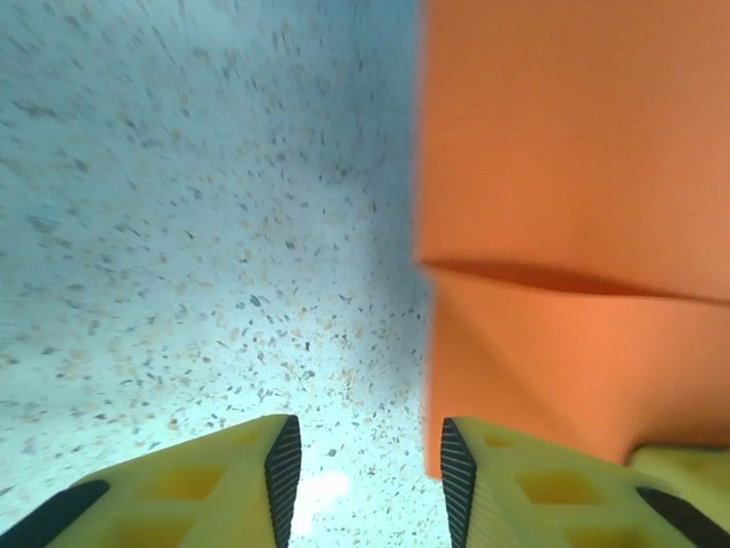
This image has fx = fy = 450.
I need the actual distance from the spot at x=225, y=416 to the spot at x=42, y=215, not the on-screen one. Give it in meters. Just the number. 0.091
I need the actual distance from the spot at x=145, y=86 to the spot at x=157, y=81, not the on-screen one. Give it in meters. Just the number. 0.005
I need the actual distance from the spot at x=397, y=430 to the spot at x=347, y=260, not the on-screen one. Give it in meters. Just the number. 0.084
please estimate depth for the spot at x=397, y=430
Give it in meters. Just the number. 0.210
The spot at x=42, y=215 or the spot at x=347, y=260, farther from camera? spot at x=347, y=260
How far does the spot at x=71, y=337 lie from the point of view of this shot? Give it in meters. Just the number. 0.139
depth from camera for the spot at x=157, y=81
Give it in meters. Just the number. 0.153
